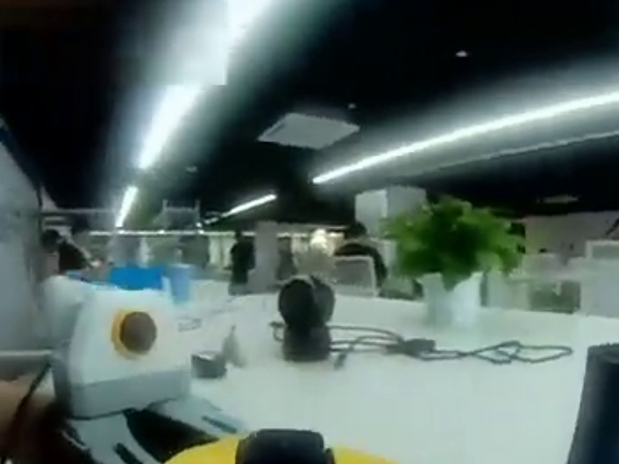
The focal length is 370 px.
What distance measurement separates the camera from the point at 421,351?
23.09 inches

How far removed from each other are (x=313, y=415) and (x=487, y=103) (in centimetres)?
376.1

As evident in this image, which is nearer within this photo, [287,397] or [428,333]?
[287,397]

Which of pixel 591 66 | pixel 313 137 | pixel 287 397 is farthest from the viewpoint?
pixel 313 137

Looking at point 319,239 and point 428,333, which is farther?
point 319,239

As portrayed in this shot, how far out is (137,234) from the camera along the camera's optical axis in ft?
16.26

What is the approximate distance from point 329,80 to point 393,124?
42.76 inches

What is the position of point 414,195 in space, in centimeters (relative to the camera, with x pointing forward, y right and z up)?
(478.0, 137.7, 48.9)

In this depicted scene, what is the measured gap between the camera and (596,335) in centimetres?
55.5

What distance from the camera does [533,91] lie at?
2.95 m

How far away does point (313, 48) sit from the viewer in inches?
108.00

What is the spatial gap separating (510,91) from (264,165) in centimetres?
343.5

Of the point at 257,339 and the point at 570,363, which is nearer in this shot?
the point at 570,363

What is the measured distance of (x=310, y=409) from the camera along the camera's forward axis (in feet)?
1.22

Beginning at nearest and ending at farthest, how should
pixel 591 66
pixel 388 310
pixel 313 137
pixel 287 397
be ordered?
1. pixel 287 397
2. pixel 388 310
3. pixel 591 66
4. pixel 313 137

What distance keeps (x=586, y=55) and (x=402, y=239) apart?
9.546ft

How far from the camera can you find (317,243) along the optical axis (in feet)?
17.10

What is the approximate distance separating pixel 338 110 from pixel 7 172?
3573mm

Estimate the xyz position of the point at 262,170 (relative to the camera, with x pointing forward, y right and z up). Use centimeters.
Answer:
(534.7, -67.0, 88.6)

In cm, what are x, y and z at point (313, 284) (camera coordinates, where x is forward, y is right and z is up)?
(58.7, 0.7, -8.2)

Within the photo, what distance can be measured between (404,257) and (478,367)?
15.09 inches

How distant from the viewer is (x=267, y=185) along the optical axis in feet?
17.48

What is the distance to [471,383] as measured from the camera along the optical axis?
0.42 m
